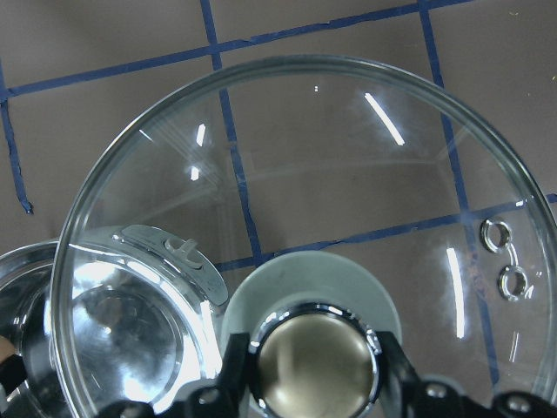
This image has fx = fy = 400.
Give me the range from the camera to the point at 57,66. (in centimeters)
44.8 cm
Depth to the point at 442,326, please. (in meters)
0.452 m
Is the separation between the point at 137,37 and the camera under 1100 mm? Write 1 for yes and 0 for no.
1
